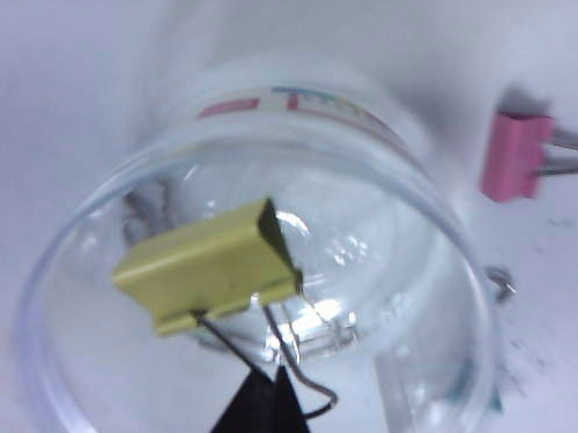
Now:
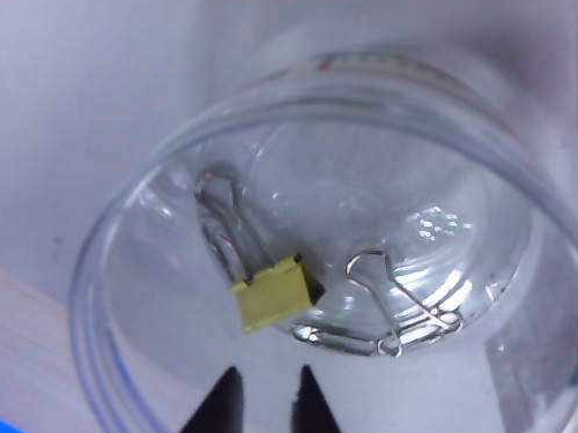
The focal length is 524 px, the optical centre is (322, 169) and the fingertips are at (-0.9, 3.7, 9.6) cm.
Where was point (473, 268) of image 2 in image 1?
[372, 293]
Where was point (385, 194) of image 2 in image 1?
[311, 222]
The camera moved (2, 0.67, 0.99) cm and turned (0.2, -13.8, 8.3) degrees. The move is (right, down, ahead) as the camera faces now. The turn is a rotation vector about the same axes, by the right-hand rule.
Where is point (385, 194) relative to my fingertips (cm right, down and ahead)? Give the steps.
Match in image 1: (311, 222)
Lens distortion: small
Without the rotation = (311, 222) rotated by (-0.2, 13.8, -8.3) degrees = (447, 217)
Shift in x = 447 - 385 = 62 px
Pixels from centre = 447 - 322 = 125 px
Depth = (focal length * move right - pixels from centre * move ahead) / shift = (524 * 2 - 125 * 0.99) / 62 = (1048 - 123.75) / 62 = 924.25 / 62 = 14.9 cm
Right of the camera = (x - centre x) * depth / focal length = (385 - 322) * 14.9 / 524 = 1.8 cm
Down from the camera = (y - centre y) * depth / focal length = (194 - 169) * 14.9 / 524 = 0.7 cm
Offset = (right, down, depth) - fingertips = (1.8, 0.7, 14.9) - (-0.9, 3.7, 9.6) = (2.7, -3.0, 5.3) cm
Would closing now pinch that exact spot? no
